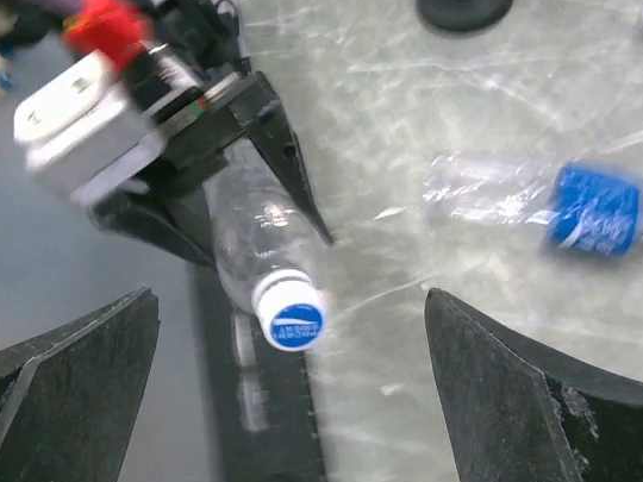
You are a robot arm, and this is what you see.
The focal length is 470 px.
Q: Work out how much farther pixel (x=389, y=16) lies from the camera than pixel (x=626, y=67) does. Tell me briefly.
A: 98 millimetres, approximately.
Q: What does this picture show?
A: A robot gripper at the upper left holds a clear bottle near the edge of a plastic-covered surface, with another clear item with a blue band lying to the right and two dark jaws at the bottom corners.
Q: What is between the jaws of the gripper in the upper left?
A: A clear bottle with a white cap.
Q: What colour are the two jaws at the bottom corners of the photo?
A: They are black.
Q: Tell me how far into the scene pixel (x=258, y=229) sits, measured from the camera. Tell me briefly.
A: The depth is 243 millimetres.
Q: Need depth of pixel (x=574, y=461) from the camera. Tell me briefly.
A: Approximately 64 millimetres.
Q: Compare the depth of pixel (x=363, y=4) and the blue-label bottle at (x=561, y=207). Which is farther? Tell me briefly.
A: Pixel (x=363, y=4), by depth.
